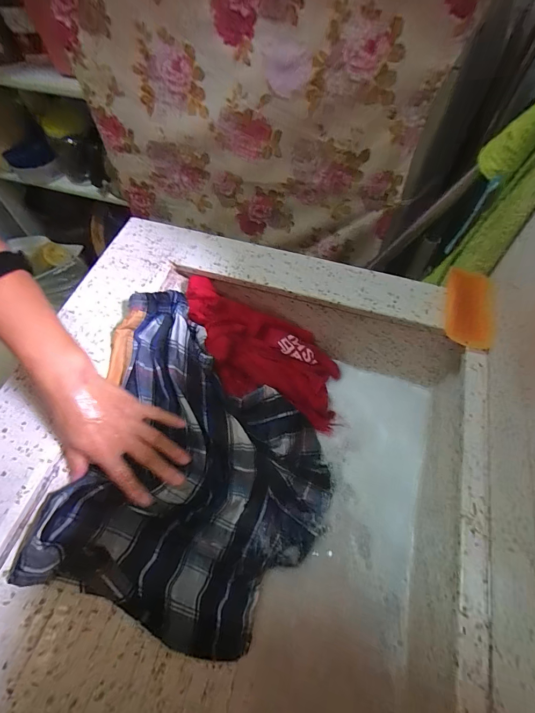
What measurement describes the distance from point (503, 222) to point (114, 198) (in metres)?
0.990

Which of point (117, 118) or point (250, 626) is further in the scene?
point (117, 118)

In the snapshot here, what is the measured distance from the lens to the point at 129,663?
0.364 metres

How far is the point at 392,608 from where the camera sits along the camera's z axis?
449 millimetres

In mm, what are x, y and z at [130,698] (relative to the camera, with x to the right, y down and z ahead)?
(-145, 361, 356)

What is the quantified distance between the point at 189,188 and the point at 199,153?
0.079 meters

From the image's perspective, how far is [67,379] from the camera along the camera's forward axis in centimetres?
34.6

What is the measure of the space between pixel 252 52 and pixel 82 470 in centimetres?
55.3

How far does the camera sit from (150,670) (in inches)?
14.56

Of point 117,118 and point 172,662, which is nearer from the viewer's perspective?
point 172,662

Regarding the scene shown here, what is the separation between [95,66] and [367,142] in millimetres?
418

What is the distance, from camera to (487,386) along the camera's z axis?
41.4 centimetres

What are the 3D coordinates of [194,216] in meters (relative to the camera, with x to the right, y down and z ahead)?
(-0.147, -0.284, 0.684)

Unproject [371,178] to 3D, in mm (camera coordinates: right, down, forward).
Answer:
(161, -276, 525)

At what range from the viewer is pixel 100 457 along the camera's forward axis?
0.358 m

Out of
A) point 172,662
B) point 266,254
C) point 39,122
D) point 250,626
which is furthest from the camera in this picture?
point 39,122

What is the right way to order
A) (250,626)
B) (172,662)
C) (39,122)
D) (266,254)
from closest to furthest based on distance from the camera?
(172,662), (250,626), (266,254), (39,122)

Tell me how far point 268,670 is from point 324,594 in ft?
0.355

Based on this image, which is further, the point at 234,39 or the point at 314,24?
the point at 234,39

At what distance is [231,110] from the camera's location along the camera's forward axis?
49.3 centimetres

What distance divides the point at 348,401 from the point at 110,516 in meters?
0.395

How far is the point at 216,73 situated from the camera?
1.516 ft

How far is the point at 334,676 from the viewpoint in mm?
418
